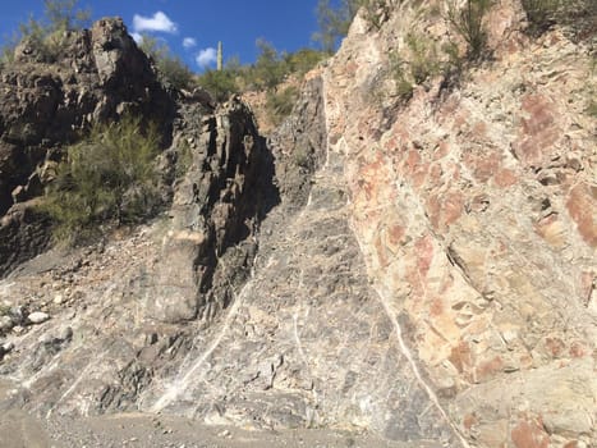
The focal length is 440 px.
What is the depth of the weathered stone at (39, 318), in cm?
679.3
